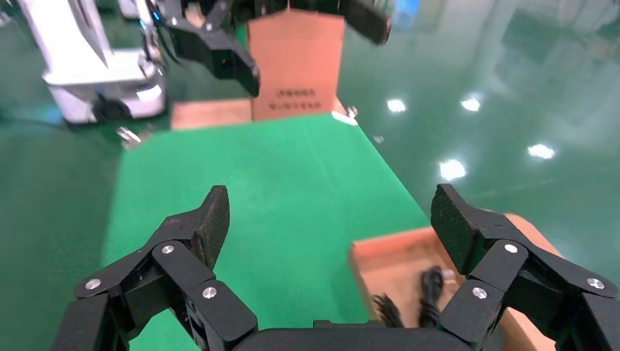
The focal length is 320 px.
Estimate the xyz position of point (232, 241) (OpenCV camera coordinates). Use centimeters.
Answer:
(-13.9, 11.0, 56.1)

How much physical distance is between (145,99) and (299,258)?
1884mm

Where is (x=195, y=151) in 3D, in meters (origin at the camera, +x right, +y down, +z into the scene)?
(-0.272, -0.064, 0.744)

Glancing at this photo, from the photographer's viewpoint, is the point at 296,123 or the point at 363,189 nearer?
the point at 363,189

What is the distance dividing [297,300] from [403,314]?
0.16 m

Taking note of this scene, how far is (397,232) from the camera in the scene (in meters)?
0.60

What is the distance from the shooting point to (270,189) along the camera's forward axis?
2.174 ft

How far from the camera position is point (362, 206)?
25.22 inches

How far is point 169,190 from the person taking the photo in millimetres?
646

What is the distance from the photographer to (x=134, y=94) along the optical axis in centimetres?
195.8

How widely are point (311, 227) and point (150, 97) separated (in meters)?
1.83

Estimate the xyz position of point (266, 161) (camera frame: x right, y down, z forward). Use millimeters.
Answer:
(-104, -39, 730)

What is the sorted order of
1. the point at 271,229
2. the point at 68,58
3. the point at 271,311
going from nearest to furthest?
1. the point at 271,311
2. the point at 271,229
3. the point at 68,58

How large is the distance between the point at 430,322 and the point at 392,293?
0.07 meters

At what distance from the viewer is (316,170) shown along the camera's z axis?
71.8cm

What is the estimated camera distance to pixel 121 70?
1918 millimetres

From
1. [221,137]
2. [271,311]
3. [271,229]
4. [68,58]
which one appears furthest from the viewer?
[68,58]

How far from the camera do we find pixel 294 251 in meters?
0.55

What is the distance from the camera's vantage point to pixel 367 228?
0.60m

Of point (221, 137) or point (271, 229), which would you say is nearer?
point (271, 229)

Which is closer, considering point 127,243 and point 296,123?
point 127,243

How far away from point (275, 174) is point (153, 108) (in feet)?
5.58

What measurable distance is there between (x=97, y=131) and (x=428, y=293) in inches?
81.56
